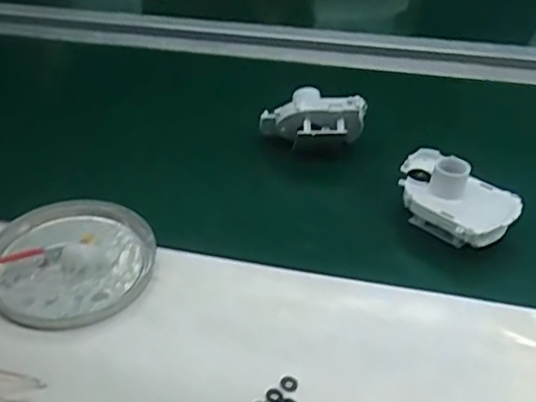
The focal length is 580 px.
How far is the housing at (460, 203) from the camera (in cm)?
48.7
